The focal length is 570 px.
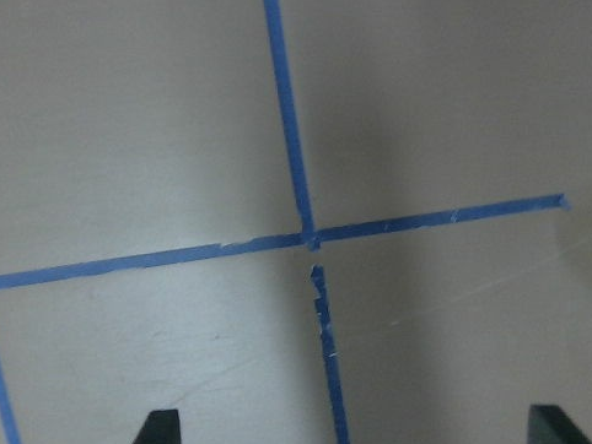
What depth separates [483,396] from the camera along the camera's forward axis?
18.06 inches

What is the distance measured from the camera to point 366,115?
0.420m

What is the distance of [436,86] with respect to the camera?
416 mm

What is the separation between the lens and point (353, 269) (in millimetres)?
441

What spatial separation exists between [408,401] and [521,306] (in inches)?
4.65

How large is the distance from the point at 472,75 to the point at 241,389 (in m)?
0.301

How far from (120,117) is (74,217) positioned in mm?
85

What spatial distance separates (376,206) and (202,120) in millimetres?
145

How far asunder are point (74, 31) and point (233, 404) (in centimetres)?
30.8

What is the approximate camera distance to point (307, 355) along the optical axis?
1.487 feet

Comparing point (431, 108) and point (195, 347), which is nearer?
point (431, 108)

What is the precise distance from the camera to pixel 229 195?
1.414 ft

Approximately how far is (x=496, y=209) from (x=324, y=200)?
13.1cm

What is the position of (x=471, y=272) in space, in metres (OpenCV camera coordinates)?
(0.136, 0.040, 0.441)

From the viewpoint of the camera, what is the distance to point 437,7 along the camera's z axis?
0.406 meters

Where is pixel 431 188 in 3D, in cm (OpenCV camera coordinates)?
(10.3, -2.6, 43.0)

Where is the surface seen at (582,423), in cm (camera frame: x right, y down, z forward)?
(23.5, 16.5, 46.3)

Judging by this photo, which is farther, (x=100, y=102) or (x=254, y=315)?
(x=254, y=315)

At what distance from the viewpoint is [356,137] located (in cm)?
42.3

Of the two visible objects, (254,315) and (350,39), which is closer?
(350,39)

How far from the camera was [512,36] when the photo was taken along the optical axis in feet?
1.344
